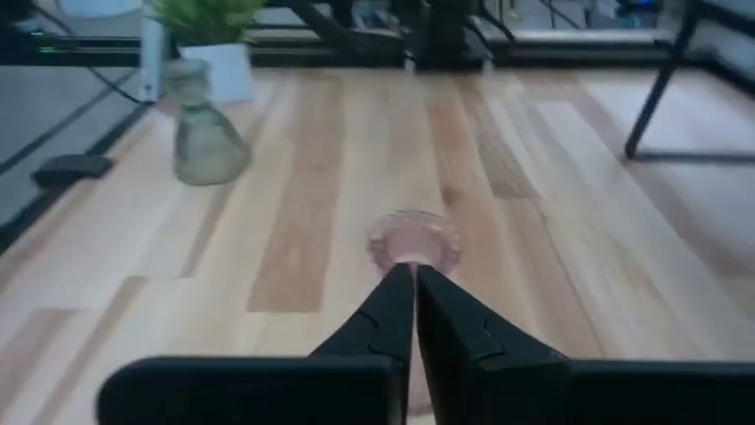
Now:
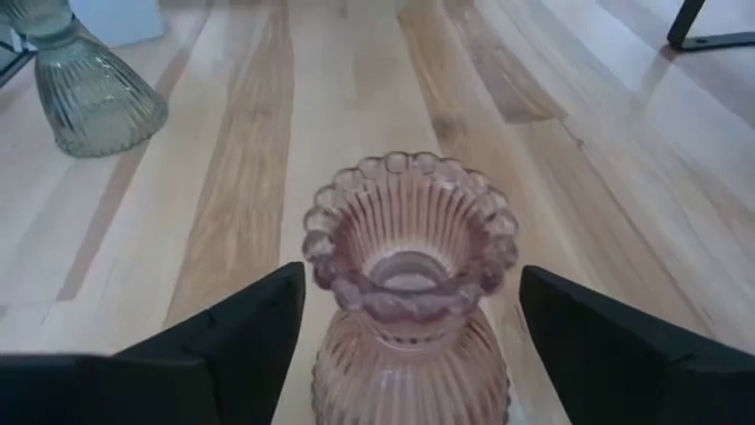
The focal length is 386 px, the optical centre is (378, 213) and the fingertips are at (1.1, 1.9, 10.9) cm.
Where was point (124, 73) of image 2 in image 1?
[229, 131]
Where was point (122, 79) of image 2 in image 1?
[227, 135]
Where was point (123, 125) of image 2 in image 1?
[221, 165]
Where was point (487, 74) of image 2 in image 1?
[487, 160]
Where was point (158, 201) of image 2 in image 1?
[244, 221]
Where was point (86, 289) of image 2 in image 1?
[198, 272]
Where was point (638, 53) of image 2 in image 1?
[601, 158]
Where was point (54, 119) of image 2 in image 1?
[179, 156]
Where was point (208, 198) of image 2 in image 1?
[278, 223]
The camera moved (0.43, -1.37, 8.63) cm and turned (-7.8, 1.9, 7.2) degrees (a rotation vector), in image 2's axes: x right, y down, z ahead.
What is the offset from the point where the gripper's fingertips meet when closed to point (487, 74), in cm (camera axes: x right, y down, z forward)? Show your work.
Same point in image 1: (487, 160)
Lens distortion: small
With the camera's turn undone = (487, 160) rotated by (7.8, -1.9, -7.2) degrees = (465, 93)
Parallax in x = 465 − 487 = -22 px
Pixels from centre = 465 − 378 = 87 px
Depth = (focal length × move right − pixels from centre × move ahead) ÷ parallax = (386 × 0.43 − 87 × 8.63) ÷ (-22) = (165.98 − 750.81) ÷ (-22) = -584.83 ÷ (-22) = 26.6 cm
Right of the camera = (x − centre x) × depth ÷ focal length = (487 − 378) × 26.6 ÷ 386 = 7.5 cm
Down from the camera = (y − centre y) × depth ÷ focal length = (74 − 213) × 26.6 ÷ 386 = -9.6 cm
From the fingertips = (right, down, depth) − fingertips = (7.5, -9.6, 26.6) − (1.1, 1.9, 10.9) = (6.4, -11.5, 15.7) cm
Would closing now pinch that exact spot? no
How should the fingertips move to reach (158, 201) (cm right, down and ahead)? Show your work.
Same point in image 1: (244, 221)
Lens distortion: small
With the camera's turn undone = (244, 221) rotated by (7.8, -1.9, -7.2) degrees = (228, 186)
Parallax in x = 228 − 158 = 70 px
Pixels from centre = 228 − 378 = -150 px
Depth = (focal length × move right − pixels from centre × move ahead) ÷ parallax = (386 × 0.43 − (-150) × 8.63) ÷ 70 = (165.98 − (-1294.5)) ÷ 70 = 1460.48 ÷ 70 = 20.9 cm
Right of the camera = (x − centre x) × depth ÷ focal length = (158 − 378) × 20.9 ÷ 386 = -11.9 cm
Down from the camera = (y − centre y) × depth ÷ focal length = (201 − 213) × 20.9 ÷ 386 = -0.6 cm
From the fingertips = (right, down, depth) − fingertips = (-11.9, -0.6, 20.9) − (1.1, 1.9, 10.9) = (-13.0, -2.5, 10.0) cm
Would closing now pinch that exact spot? no
